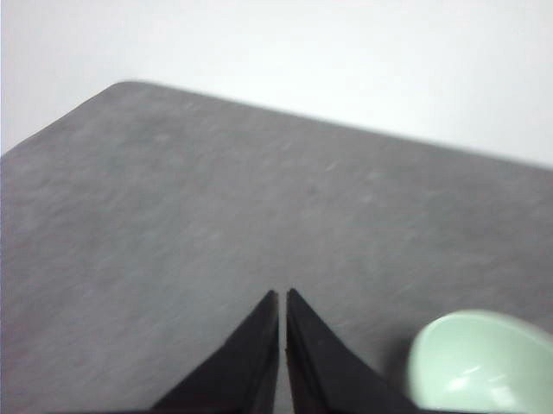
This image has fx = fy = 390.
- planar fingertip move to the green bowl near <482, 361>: Right by 15 centimeters, then down by 14 centimeters.
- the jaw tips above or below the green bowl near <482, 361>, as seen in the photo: Above.
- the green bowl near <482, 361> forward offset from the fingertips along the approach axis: 13 centimeters.
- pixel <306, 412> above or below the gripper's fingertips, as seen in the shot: Below.
